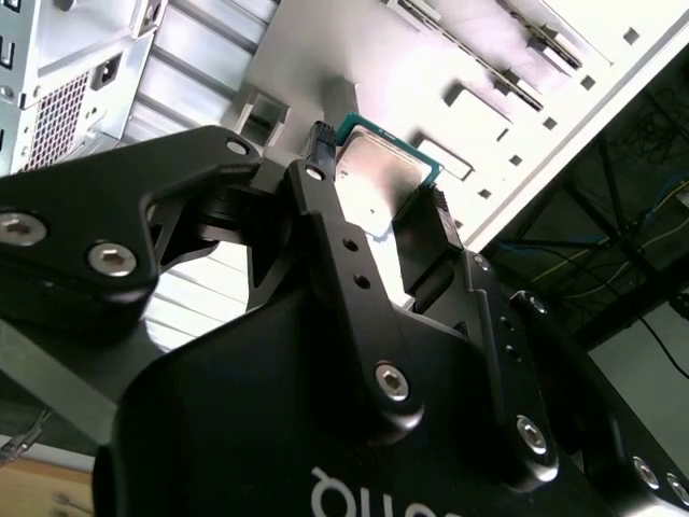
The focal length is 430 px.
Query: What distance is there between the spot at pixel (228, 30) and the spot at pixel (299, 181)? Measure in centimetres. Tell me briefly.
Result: 26.0cm or so.
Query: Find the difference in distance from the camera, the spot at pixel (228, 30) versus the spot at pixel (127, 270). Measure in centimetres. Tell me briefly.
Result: Roughly 24.3cm farther from the camera.
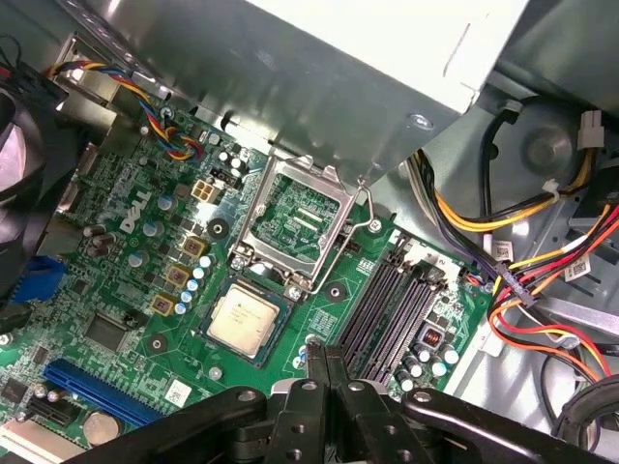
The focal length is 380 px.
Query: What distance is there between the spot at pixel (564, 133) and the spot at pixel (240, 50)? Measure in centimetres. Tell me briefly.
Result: 20.7cm or so.
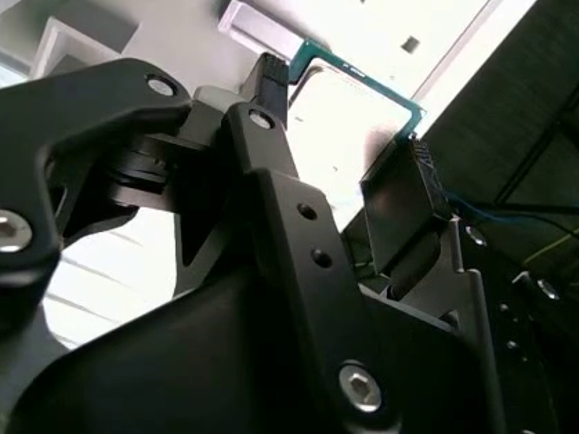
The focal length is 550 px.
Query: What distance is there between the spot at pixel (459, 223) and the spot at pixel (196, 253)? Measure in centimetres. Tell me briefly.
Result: 6.1cm or so.
